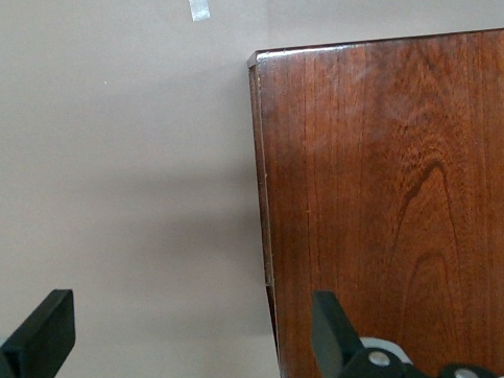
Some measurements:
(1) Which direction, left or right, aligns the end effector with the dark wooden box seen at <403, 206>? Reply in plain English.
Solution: right
